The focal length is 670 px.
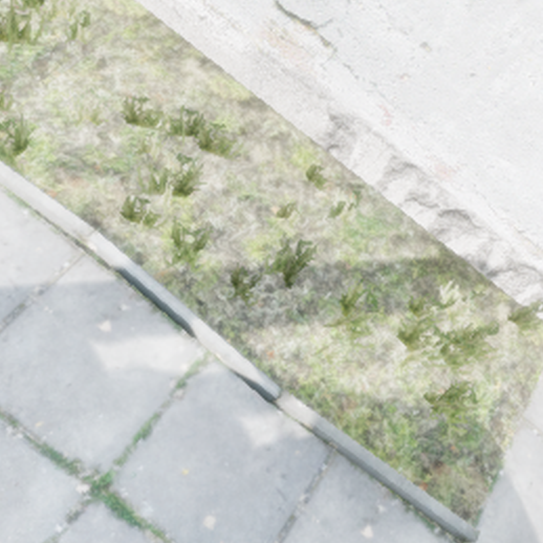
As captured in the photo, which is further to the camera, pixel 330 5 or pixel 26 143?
pixel 26 143

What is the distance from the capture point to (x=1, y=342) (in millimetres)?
3973

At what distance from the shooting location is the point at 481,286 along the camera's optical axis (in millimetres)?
4994

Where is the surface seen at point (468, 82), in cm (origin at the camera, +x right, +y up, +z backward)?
(119, 114, -386)

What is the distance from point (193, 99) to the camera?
4947 millimetres

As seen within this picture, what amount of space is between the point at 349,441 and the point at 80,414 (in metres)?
1.57

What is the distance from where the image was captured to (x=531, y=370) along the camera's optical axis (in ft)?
15.8

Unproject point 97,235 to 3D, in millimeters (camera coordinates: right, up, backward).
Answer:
(-1038, 232, -4203)

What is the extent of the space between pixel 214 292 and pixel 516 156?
83.0 inches

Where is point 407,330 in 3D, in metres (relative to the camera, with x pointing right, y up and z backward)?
(0.93, -0.38, -4.47)

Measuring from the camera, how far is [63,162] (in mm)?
4487

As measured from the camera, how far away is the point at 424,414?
4.47 meters

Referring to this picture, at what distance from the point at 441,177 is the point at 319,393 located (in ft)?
5.55

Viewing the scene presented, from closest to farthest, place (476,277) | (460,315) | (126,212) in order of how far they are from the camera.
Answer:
1. (126,212)
2. (460,315)
3. (476,277)

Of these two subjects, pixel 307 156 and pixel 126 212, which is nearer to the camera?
pixel 126 212

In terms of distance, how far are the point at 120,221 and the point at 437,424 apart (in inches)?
97.7

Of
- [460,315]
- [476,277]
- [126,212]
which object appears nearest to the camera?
[126,212]

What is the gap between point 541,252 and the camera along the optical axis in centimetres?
450

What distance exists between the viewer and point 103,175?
14.9 feet

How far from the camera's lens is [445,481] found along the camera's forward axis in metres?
4.33

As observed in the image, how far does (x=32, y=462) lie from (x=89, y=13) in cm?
299

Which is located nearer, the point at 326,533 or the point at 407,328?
the point at 326,533

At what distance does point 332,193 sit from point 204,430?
6.39 feet
